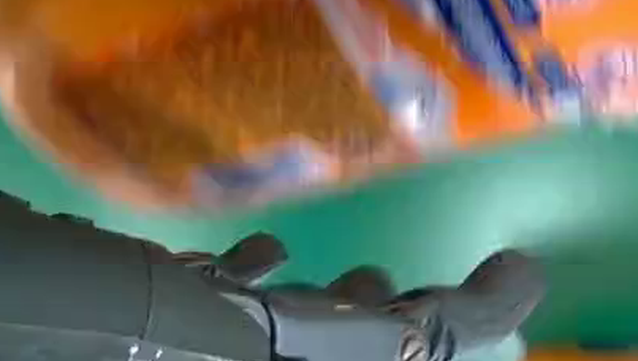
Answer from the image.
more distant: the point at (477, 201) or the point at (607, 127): The point at (477, 201).
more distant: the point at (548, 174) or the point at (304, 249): The point at (304, 249).
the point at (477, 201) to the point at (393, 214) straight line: 1.5in.
